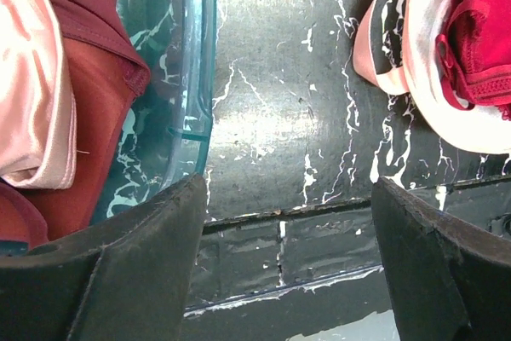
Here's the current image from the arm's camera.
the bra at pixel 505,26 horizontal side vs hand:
right
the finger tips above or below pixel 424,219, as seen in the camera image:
above
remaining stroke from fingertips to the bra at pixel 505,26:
6.9 in
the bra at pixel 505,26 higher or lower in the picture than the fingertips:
higher
